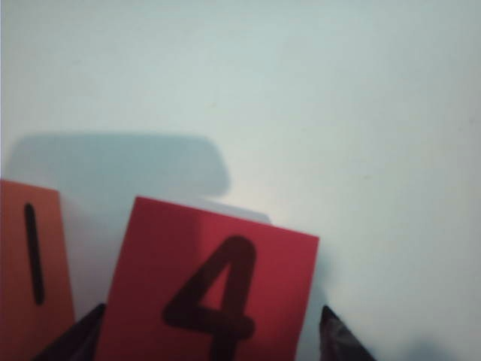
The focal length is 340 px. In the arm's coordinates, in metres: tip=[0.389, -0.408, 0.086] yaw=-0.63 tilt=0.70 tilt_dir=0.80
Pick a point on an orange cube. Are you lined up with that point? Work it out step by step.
Orange cube: pixel (30, 256)
Where the gripper would land if lowered vertically: (213, 318)
Offset right in the image: about -0.056 m
Offset up in the image: about 0.015 m
Image right, in the arm's axes = (cos(yaw), sin(yaw)) = (cos(-0.63), sin(-0.63)) = (0.808, -0.589)
Image up, in the arm's axes = (-sin(yaw), cos(yaw)) = (0.589, 0.808)
Move = offset right * image right + offset up * image up = -0.056 * (0.808, -0.589) + 0.015 * (0.589, 0.808) = (-0.036, 0.045) m
New position = tip + move = (0.389, -0.408) + (-0.036, 0.045) = (0.353, -0.363) m
Length of the move = sqrt((-0.036)^2 + 0.045^2) = 0.058 m
Lined up (within 0.02 m)? 0.058 >= 0.02, so no
